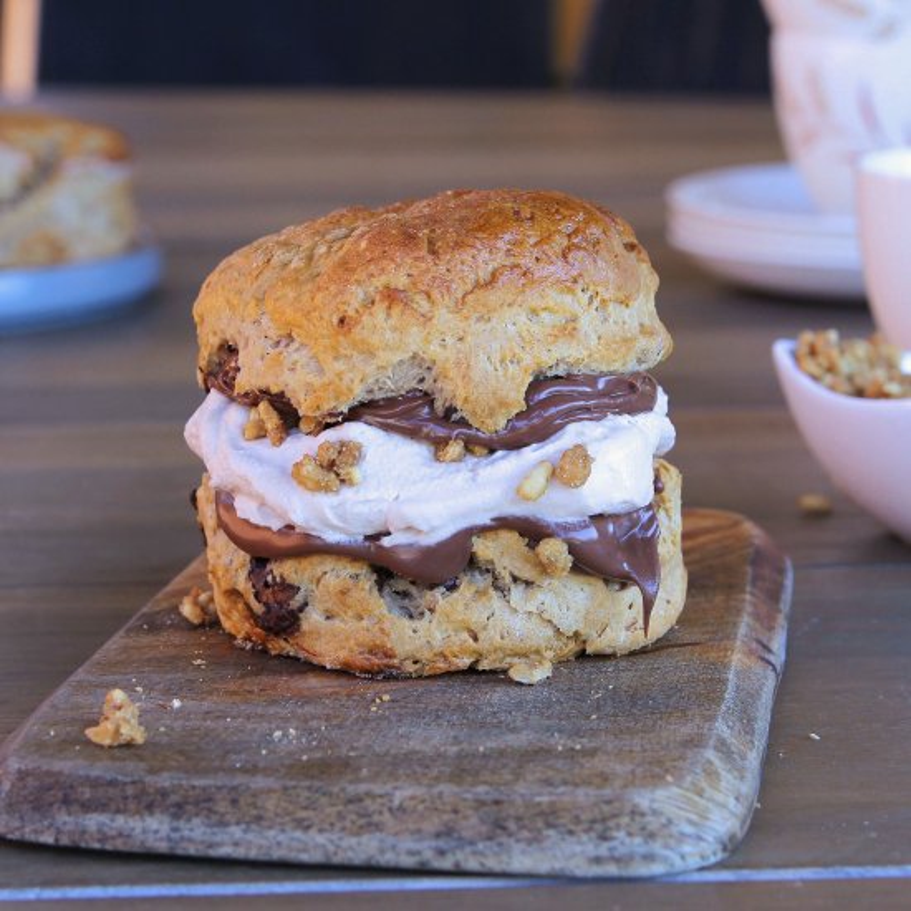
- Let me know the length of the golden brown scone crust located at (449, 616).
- approx. 7.0 centimetres
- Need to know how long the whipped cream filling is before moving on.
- approx. 6.6 centimetres
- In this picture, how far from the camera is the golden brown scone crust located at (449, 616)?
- approx. 38.8 centimetres
